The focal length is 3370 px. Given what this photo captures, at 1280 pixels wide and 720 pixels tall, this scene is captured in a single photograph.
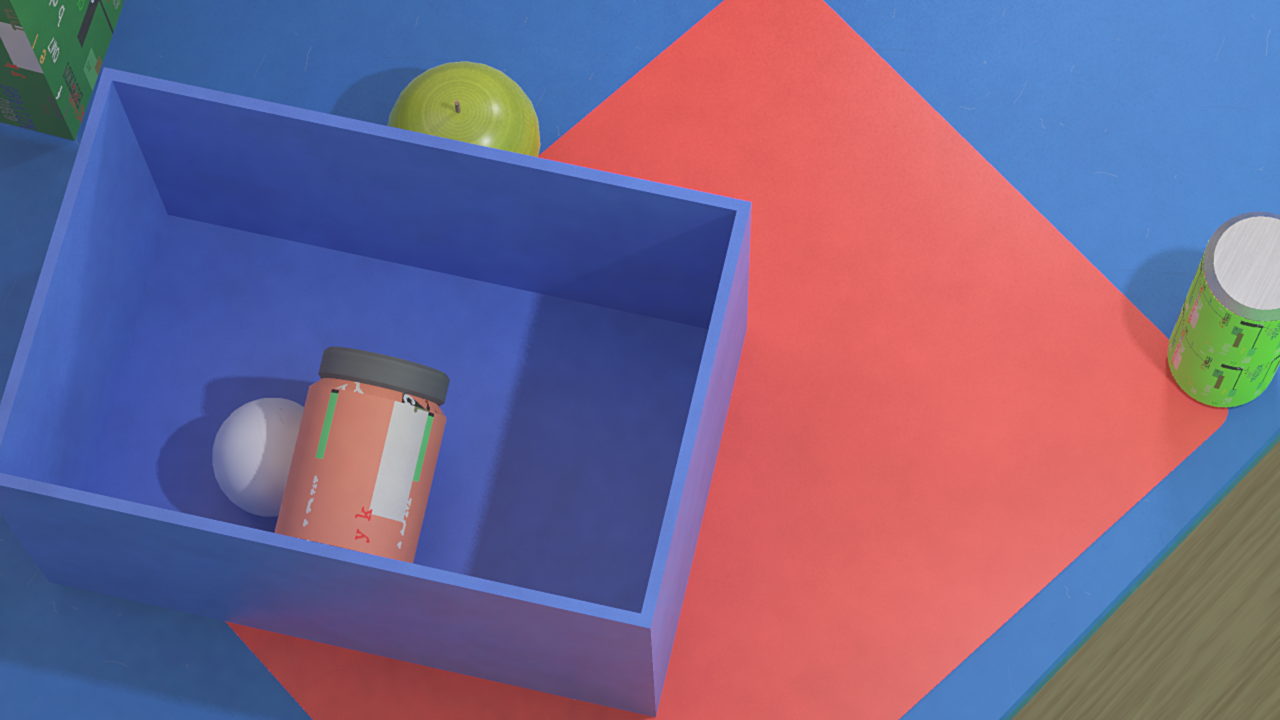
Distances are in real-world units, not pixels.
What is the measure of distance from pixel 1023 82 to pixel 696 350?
0.719 ft

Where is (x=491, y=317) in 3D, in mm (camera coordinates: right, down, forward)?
(-73, -21, 1661)

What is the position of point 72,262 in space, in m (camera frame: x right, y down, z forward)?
(-0.256, -0.044, 1.522)

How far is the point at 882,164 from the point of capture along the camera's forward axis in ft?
5.533

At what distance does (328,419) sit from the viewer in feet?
5.069

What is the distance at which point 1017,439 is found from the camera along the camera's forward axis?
5.377 ft

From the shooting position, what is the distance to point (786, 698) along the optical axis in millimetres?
1599

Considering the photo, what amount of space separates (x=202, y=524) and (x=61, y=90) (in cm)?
30.0

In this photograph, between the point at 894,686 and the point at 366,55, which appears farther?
the point at 366,55

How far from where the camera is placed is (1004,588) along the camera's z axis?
1.615m

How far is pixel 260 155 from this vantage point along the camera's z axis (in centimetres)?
157.1

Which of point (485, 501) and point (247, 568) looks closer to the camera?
point (247, 568)

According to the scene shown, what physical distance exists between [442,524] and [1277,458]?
0.969 m

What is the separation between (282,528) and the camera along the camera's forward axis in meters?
1.549

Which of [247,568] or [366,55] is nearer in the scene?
[247,568]

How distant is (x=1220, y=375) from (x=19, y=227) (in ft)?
1.956

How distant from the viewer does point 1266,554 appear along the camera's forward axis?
2.400 m

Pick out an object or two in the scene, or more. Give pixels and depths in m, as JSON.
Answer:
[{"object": "jar", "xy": [365, 454], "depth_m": 1.538}, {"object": "ball", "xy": [257, 453], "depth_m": 1.582}]
